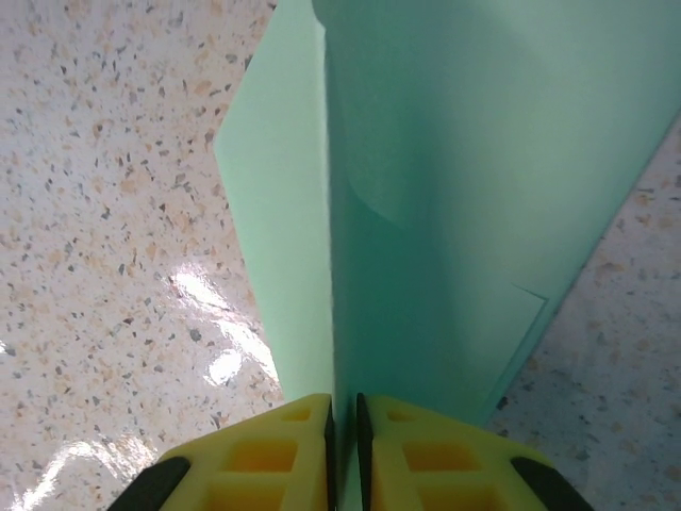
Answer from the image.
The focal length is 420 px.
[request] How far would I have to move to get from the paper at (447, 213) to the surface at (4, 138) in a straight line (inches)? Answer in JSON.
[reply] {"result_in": 5.6}
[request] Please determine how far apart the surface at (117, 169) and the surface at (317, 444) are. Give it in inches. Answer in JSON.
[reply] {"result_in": 4.0}
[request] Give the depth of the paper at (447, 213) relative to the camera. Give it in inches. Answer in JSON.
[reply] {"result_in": 3.8}
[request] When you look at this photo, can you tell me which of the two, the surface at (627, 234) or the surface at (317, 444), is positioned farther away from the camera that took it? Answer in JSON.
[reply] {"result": "surface at (627, 234)"}
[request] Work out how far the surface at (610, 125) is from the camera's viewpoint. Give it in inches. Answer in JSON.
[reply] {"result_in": 3.4}
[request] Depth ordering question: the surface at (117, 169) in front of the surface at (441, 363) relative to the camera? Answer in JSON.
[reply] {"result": false}
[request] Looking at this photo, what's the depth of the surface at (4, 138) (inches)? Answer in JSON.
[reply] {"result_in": 5.3}
